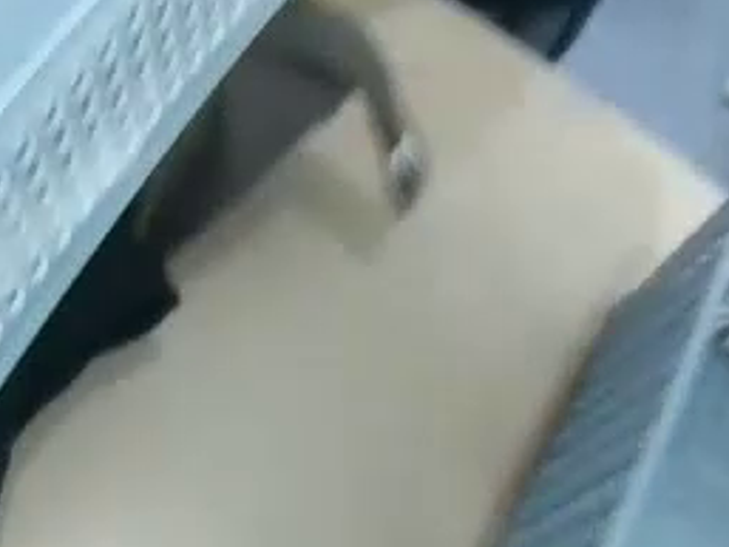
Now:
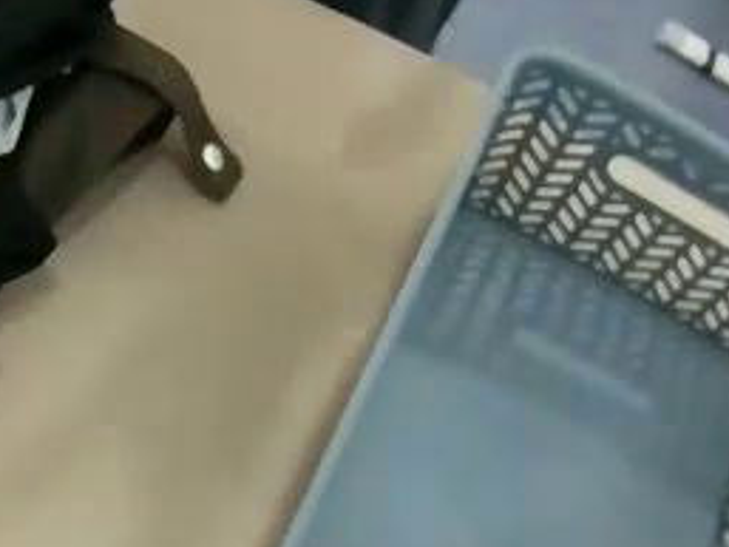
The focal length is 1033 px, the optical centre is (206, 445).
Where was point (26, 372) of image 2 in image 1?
[131, 448]
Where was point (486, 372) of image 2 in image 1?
[655, 499]
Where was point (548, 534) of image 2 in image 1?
out of view
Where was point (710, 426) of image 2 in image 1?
out of view
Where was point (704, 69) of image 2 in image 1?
out of view
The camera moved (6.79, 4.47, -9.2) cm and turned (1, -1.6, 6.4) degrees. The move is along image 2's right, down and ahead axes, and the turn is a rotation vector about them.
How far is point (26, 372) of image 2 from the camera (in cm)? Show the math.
Same point in image 1: (131, 448)
Lens distortion: small
Corrected for the turn = (131, 448) rotated by (-1, 1.6, -6.4) degrees = (162, 473)
Shift in x = 162 - 26 = 136 px
Pixels from centre = 162 - 206 = -44 px
Depth = (focal length * move right - pixels from centre * move ahead) / shift = (1033 * 6.79 - (-44) * (-9.2)) / 136 = (7014.07 - 404.8) / 136 = 6609.27 / 136 = 48.6 cm
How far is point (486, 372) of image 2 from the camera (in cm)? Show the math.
Same point in image 1: (655, 499)
Lens distortion: too large to triangulate
Depth by eye: about 50.5 cm
